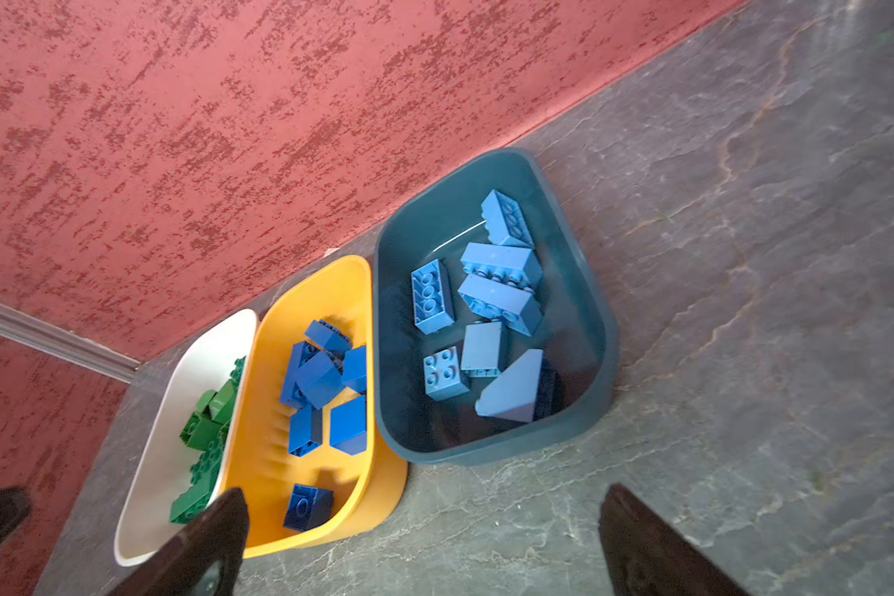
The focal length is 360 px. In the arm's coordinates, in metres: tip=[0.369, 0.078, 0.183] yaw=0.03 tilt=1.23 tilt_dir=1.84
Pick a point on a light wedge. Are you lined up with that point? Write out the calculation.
Light wedge: at (514, 387)
Where the gripper would land if lowered vertically: (583, 569)
Error right in the image ≈ -0.009 m
Error up in the image ≈ 0.092 m
Image right, in the arm's axes = (cos(yaw), sin(yaw)) = (cos(0.03), sin(0.03)) = (1.000, 0.030)
Image up, in the arm's axes = (-sin(yaw), cos(yaw)) = (-0.030, 1.000)
Move = error right × image right + error up × image up = -0.009 × (1.000, 0.030) + 0.092 × (-0.030, 1.000) = (-0.012, 0.092) m
New position = tip + move = (0.369, 0.078) + (-0.012, 0.092) = (0.357, 0.170) m
Distance to move = √((-0.012)² + 0.092²) = 0.093 m
Lined up (within 0.02 m)? 0.093 ≥ 0.02, so no
